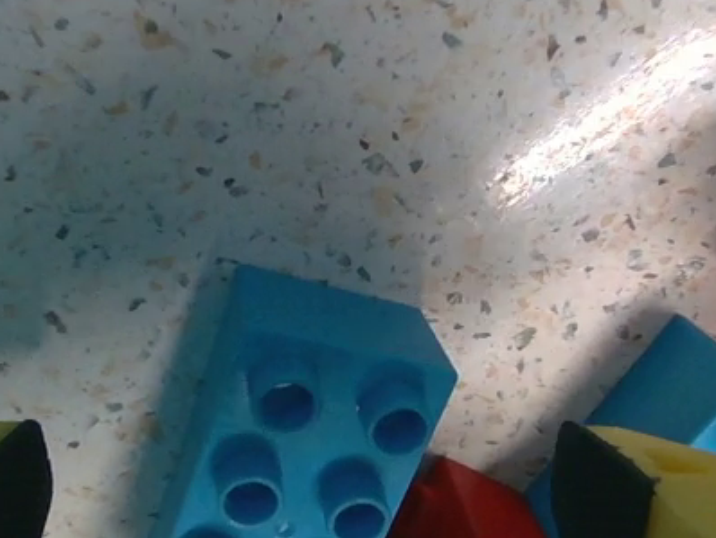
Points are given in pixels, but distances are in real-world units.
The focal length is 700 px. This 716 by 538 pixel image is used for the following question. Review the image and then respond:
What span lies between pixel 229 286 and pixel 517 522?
64 millimetres

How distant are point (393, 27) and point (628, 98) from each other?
39 mm

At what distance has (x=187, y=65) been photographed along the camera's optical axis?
9.4 centimetres

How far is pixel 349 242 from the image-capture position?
11.0cm

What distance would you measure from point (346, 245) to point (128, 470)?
0.178 ft

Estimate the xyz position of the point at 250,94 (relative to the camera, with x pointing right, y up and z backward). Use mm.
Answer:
(-15, 25, -97)

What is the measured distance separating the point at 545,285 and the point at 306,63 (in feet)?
0.179

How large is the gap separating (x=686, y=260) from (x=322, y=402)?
68 mm

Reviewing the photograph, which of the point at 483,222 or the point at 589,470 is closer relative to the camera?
the point at 589,470

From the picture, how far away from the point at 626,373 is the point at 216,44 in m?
0.091

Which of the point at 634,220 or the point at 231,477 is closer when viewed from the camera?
the point at 231,477

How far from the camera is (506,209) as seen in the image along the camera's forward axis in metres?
0.113

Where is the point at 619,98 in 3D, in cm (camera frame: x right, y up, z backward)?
(4.0, 2.6, -10.8)

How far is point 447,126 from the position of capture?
105mm

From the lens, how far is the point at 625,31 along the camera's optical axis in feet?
0.342

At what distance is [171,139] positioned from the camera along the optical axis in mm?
98

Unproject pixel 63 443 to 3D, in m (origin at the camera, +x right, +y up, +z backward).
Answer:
(-0.049, -0.029, -0.115)

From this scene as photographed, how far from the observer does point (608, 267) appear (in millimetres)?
121

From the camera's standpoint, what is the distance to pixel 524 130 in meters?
0.108

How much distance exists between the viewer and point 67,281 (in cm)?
10.4
